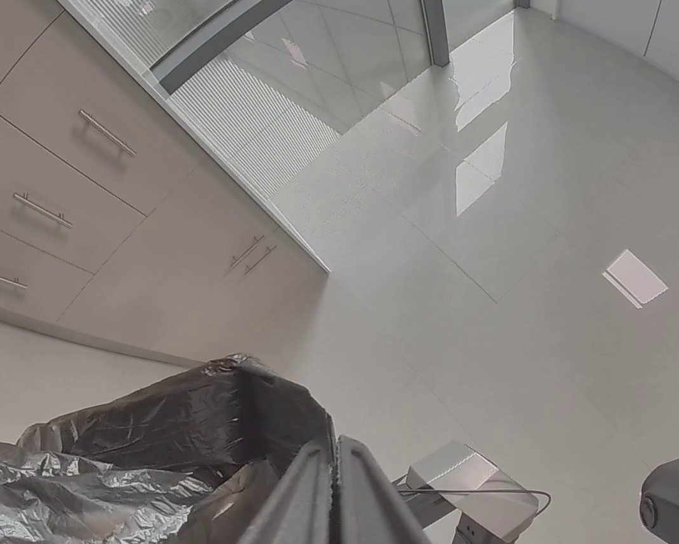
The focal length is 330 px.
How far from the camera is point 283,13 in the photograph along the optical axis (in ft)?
3.41

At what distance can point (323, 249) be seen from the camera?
4.911ft

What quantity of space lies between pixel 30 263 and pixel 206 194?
47.9 cm

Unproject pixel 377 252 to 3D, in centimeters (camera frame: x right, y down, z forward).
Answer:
(16.2, -8.4, 140.4)

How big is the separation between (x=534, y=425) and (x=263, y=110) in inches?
62.51

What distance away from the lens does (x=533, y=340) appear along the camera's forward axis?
1.06m

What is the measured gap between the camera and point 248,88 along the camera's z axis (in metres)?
1.19

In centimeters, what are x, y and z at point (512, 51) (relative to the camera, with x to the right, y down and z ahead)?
(100.3, -126.6, 156.0)

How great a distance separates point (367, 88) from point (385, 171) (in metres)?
0.47

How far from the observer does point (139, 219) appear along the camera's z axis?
738mm

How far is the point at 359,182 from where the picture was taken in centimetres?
156.3

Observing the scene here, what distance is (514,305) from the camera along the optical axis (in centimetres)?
113.0

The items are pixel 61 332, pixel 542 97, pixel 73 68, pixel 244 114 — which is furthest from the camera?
pixel 542 97

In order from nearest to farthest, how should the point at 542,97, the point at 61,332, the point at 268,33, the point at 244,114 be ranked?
1. the point at 61,332
2. the point at 268,33
3. the point at 244,114
4. the point at 542,97

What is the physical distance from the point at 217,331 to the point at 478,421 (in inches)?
40.83

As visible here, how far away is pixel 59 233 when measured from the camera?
24.26 inches

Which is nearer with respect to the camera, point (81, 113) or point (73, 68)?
point (73, 68)

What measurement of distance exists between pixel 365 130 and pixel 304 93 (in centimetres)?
43.2

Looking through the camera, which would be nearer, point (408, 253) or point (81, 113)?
point (81, 113)

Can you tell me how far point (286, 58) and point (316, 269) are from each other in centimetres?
88.3

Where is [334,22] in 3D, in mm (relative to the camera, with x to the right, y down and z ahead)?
(-14, -1041, 1181)

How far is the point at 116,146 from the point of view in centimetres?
58.5
